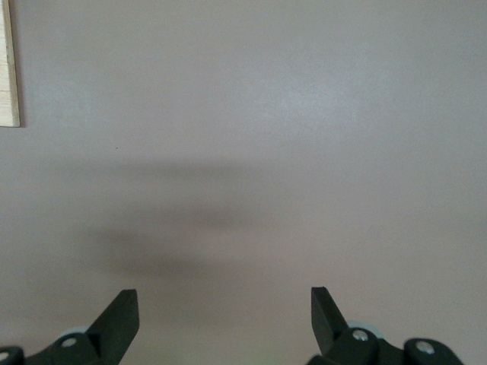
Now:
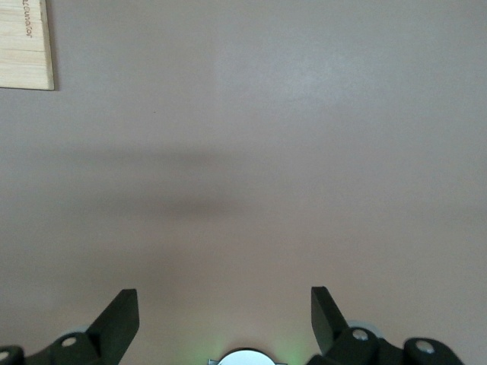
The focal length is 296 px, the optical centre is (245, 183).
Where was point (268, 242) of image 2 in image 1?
[232, 276]
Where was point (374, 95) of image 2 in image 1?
[331, 130]
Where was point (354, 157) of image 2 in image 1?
[314, 191]
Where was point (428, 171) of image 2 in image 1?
[390, 205]
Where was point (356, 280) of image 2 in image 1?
hidden
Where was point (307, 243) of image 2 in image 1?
[270, 277]
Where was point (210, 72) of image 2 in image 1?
[169, 110]
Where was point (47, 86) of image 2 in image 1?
[12, 123]
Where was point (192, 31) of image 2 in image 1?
[151, 71]
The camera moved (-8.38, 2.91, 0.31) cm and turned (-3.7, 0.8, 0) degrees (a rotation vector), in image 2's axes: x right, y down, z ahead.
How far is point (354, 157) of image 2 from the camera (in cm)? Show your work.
In image 1: (314, 191)
Lens distortion: small
Without the rotation = (314, 191) rotated by (3.7, -0.8, 0) degrees = (310, 172)
Parallax in x = 310 − 354 = -44 px
Pixels from centre = 310 − 245 = 65 px
Depth = (focal length × move right − pixels from centre × move ahead) ÷ parallax = (296 × (-8.38) − 65 × 0.31) ÷ (-44) = (-2480.48 − 20.15) ÷ (-44) = -2500.63 ÷ (-44) = 56.8 cm
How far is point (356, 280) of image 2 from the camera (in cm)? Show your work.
In image 1: hidden, so can't triangulate
Depth by eye ≈ 62.2 cm
